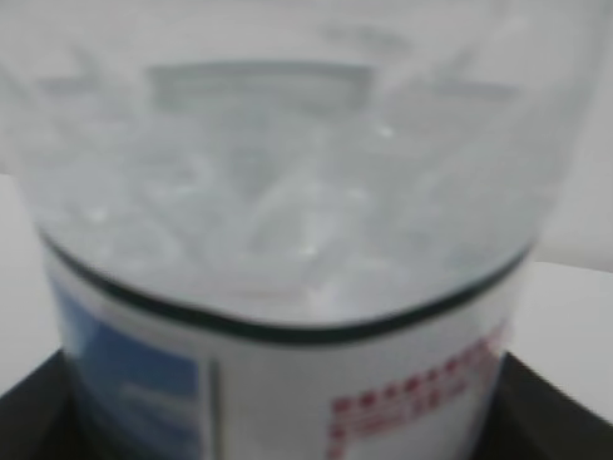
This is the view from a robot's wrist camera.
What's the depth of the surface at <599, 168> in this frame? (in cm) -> roughly 36.1 centimeters
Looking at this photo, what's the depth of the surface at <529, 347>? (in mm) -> roughly 330 millimeters
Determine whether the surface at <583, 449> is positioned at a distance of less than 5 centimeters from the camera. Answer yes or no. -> no
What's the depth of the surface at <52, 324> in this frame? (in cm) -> roughly 31.8 centimeters
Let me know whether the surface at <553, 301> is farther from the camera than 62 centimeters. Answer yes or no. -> no
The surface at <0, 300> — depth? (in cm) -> roughly 32.9 centimeters
